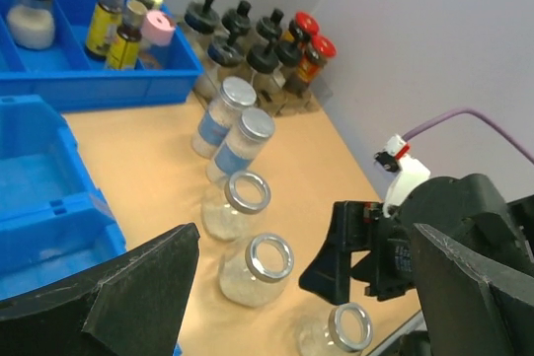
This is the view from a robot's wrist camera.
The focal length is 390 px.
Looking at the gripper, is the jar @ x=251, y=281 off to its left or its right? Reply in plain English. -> To reach the jar @ x=251, y=281, the hand has to go left.
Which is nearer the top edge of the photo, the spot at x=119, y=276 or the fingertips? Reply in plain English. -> The fingertips are closer to the top edge than the spot at x=119, y=276.
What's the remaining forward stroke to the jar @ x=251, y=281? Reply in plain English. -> Depth-wise, along the approach, the jar @ x=251, y=281 lies in front of the fingers by 0.147 m.
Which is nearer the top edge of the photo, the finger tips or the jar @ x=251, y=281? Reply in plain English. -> The finger tips are closer to the top edge than the jar @ x=251, y=281.
